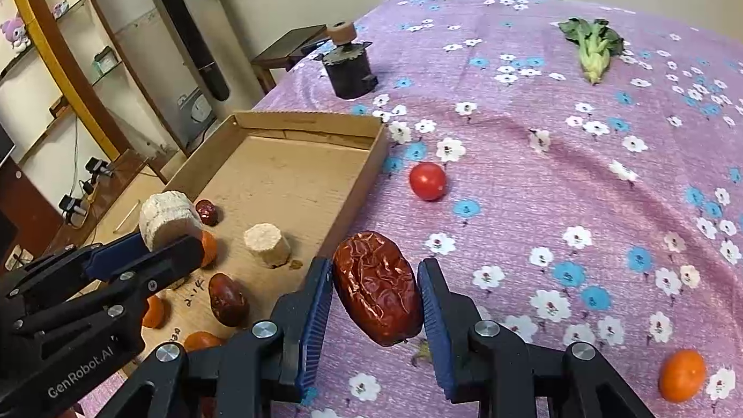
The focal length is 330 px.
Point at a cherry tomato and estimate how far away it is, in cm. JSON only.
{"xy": [428, 178], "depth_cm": 25.4}
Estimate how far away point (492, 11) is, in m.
0.512
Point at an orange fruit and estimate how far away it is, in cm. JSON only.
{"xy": [154, 317], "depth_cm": 22.0}
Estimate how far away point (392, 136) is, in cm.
33.1
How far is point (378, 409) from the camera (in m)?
0.164
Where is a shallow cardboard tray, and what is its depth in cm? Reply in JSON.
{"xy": [297, 171], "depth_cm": 32.6}
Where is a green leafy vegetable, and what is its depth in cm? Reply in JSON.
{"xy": [594, 38], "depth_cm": 33.7}
